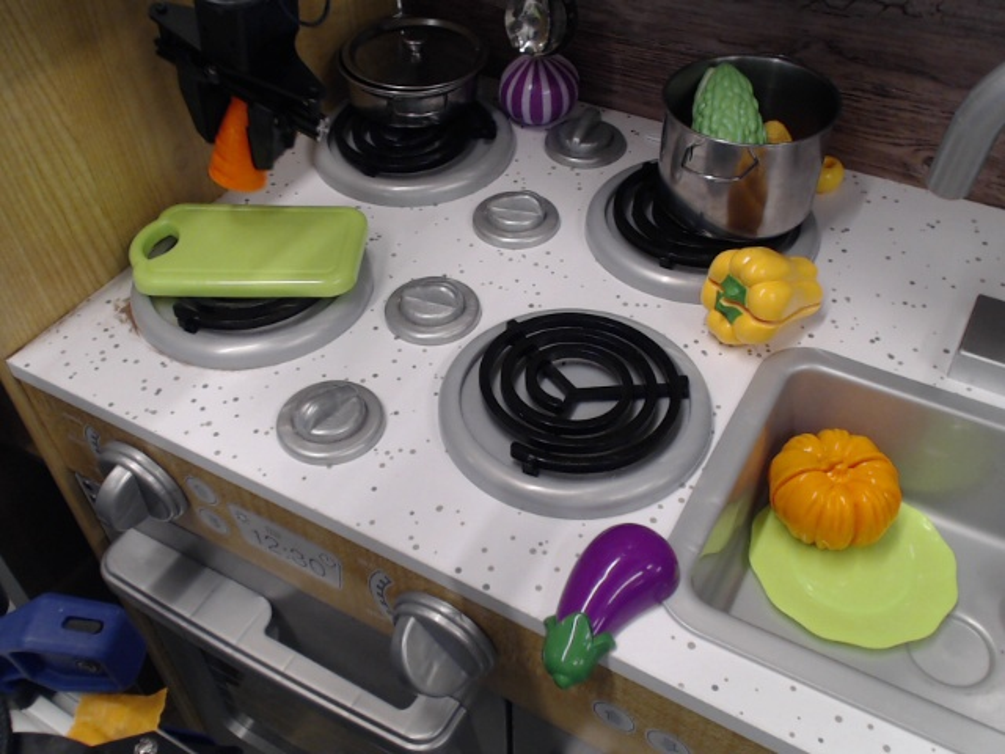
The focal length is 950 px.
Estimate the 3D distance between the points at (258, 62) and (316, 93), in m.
0.034
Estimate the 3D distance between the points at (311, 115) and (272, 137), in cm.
2.6
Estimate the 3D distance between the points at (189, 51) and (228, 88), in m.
0.025
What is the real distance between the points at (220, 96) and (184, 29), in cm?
4.5
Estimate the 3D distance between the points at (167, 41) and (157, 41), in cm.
0.5
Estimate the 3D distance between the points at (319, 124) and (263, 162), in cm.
4.6
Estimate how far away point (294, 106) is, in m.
0.481
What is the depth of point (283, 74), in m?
0.466
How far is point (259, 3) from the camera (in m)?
0.443
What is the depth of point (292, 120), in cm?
48.1
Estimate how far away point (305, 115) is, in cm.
47.9
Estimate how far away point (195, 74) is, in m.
0.482
